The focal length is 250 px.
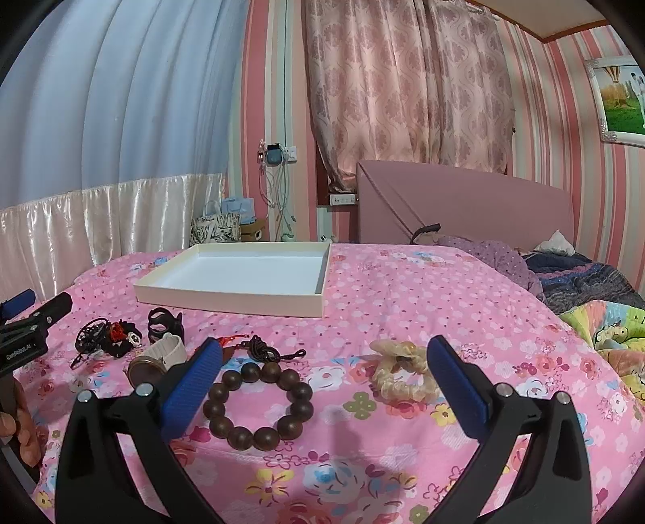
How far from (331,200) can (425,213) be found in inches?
21.17

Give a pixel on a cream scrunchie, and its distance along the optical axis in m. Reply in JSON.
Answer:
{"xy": [403, 373], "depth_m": 0.211}

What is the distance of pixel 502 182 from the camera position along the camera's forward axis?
1273 mm

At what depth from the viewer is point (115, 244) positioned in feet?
1.908

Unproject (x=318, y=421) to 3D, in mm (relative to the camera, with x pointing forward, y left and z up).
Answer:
(166, 3, -122)

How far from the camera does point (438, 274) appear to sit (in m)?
0.418

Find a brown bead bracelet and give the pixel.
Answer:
(258,403)

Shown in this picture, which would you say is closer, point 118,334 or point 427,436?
point 427,436

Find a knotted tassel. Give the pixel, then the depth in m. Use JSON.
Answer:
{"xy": [266, 349], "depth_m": 0.240}

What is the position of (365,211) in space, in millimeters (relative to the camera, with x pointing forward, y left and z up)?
(1297, -228, 285)

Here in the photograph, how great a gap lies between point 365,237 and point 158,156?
3.511 feet

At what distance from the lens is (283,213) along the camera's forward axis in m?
1.419

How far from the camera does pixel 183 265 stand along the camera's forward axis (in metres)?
0.490

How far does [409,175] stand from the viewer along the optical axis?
50.35 inches

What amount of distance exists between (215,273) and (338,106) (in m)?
1.192

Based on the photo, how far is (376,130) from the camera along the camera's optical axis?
125.5 centimetres

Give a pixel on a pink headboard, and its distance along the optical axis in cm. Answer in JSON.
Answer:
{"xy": [464, 202], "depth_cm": 128.9}

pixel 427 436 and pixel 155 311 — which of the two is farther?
pixel 155 311

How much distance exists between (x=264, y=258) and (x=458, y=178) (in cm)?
131.1

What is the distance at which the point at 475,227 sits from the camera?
130.3 cm

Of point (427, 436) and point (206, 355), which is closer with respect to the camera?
point (206, 355)
